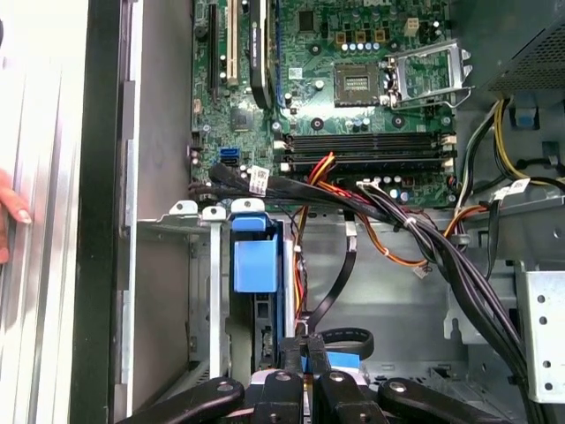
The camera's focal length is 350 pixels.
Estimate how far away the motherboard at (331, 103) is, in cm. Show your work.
Real span ≈ 22.8 cm
Edges: (192, 103), (440, 103)
Apparent span = 440 − 192 = 248 px
Depth = focal length × real span ÷ apparent span = 350 × 22.8 ÷ 248 = 32.2 cm
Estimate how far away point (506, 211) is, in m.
0.233
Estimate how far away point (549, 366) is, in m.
0.163
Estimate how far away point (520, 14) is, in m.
0.232
